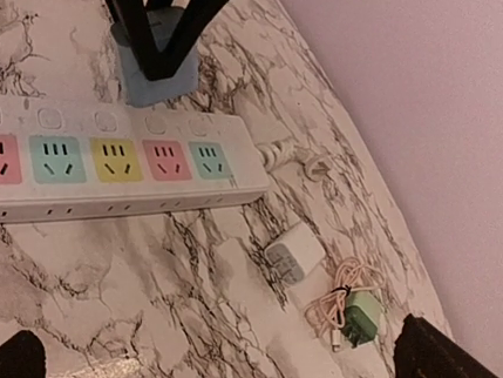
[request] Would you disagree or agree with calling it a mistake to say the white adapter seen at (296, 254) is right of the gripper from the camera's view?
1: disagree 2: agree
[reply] 1
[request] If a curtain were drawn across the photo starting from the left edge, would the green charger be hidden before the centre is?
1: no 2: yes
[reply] 1
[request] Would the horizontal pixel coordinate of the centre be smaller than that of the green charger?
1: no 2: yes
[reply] 2
